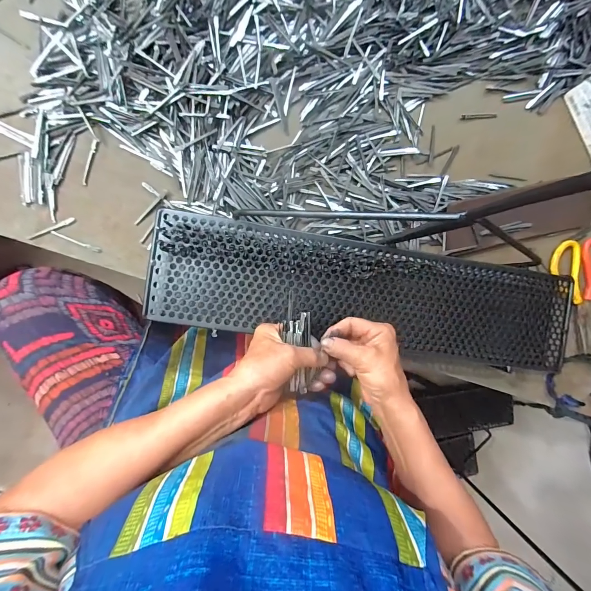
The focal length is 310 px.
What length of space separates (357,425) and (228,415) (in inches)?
6.95

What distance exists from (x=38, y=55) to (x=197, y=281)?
38.6 cm

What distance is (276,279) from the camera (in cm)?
41.0

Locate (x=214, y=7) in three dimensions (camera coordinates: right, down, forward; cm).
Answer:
(-11.3, -39.9, 43.2)

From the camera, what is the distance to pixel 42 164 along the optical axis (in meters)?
0.430

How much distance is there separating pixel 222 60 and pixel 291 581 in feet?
1.849

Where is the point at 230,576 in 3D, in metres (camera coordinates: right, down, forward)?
(-0.037, 0.162, 0.179)

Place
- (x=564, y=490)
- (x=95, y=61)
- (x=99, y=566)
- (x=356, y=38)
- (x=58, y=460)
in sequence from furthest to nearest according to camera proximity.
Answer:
1. (x=564, y=490)
2. (x=356, y=38)
3. (x=95, y=61)
4. (x=58, y=460)
5. (x=99, y=566)

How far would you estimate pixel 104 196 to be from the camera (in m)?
0.448

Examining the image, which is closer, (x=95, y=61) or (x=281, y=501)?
(x=281, y=501)

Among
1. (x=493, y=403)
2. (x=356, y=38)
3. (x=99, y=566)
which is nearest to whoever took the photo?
(x=99, y=566)

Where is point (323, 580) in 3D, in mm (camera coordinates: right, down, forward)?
(17, 172, 188)

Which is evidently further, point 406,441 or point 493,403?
point 493,403

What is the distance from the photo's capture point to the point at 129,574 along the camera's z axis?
7.25 inches

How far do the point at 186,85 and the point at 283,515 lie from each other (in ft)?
1.688

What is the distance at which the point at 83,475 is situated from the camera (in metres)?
0.263

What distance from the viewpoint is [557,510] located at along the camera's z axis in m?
1.122

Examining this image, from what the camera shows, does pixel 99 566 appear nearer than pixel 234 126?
Yes

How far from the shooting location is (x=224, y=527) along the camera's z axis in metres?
0.202

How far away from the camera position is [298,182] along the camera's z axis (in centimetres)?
46.8

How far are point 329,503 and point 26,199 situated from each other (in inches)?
20.91

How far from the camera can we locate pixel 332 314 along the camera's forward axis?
1.383 ft

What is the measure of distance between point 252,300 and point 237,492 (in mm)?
225
